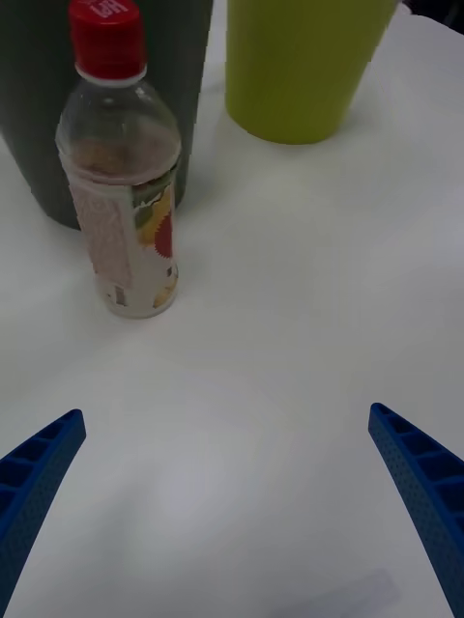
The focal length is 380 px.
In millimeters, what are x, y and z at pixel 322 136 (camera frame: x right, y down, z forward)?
(114, -217, 471)

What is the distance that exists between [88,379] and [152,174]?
16.7 cm

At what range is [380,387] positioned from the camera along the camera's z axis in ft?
1.027

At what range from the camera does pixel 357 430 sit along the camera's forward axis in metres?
0.293

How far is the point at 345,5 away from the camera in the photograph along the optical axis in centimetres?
33.9

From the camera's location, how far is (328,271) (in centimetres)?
36.9

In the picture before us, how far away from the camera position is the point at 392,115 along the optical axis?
0.522 metres

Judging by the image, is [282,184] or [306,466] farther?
[282,184]

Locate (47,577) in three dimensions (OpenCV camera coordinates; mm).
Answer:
(-111, 162, 228)

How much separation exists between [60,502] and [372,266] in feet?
1.091

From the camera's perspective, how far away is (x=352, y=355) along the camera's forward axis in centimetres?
32.5

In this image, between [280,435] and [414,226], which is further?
[414,226]

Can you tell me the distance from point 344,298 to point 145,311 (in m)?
0.182

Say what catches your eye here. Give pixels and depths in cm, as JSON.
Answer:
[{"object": "plastic bottle", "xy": [122, 175], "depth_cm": 20.1}]

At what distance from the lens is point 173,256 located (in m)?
0.291

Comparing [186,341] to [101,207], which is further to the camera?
[186,341]

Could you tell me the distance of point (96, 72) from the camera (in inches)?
6.75

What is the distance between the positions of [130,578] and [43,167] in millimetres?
301
